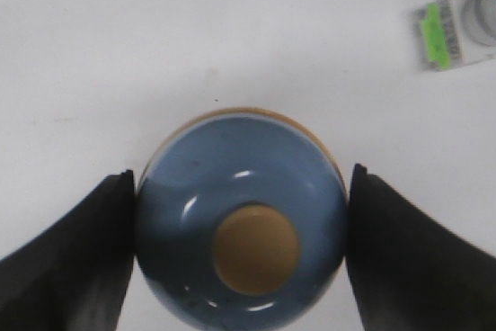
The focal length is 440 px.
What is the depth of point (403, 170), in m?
0.240
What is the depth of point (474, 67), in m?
0.248
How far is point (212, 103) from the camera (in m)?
0.230
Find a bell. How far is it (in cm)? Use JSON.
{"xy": [241, 221], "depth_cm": 9.6}
